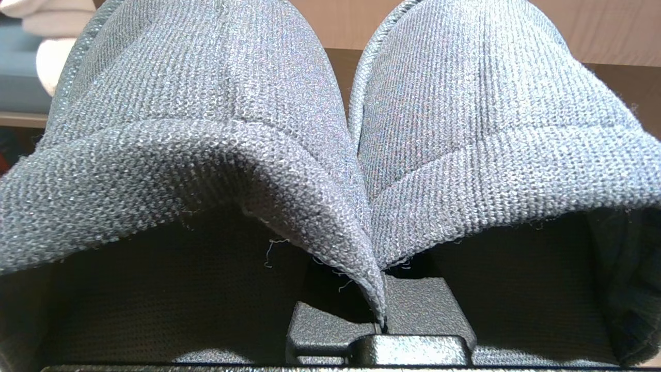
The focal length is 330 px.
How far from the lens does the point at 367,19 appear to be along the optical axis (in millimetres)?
513

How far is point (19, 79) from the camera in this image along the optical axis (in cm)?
64.5

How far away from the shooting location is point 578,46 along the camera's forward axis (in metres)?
0.518

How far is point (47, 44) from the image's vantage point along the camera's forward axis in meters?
0.659

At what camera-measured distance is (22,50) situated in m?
0.672

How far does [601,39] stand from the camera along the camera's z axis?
1.668ft

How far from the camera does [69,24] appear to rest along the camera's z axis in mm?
683

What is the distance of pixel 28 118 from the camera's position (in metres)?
0.666
